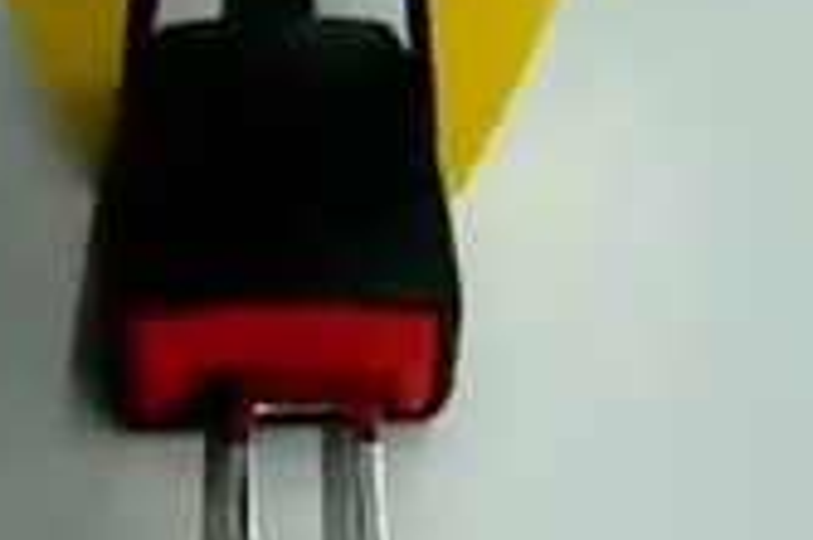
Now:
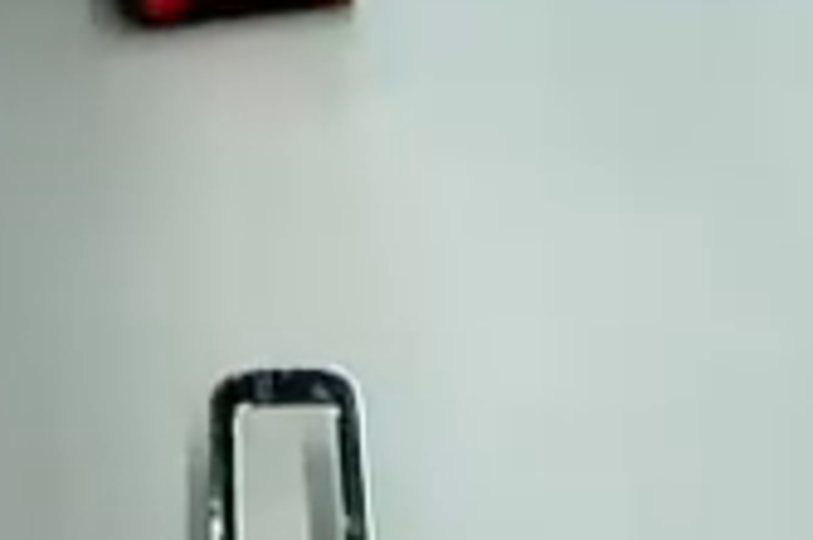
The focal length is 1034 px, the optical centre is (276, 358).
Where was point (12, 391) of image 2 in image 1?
out of view
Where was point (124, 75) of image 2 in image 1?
[118, 481]
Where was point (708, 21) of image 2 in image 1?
out of view
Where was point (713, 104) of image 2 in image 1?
out of view
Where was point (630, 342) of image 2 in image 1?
out of view
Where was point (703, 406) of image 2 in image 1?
out of view
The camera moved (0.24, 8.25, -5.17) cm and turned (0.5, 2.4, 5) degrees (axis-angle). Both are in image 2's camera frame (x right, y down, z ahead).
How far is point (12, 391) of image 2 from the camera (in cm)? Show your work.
In image 1: out of view, so can't triangulate
Estimated depth ≈ 16.9 cm
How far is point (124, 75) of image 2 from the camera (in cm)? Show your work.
In image 1: (118, 481)
Lens distortion: too large to triangulate
Estimated depth ≈ 21.0 cm
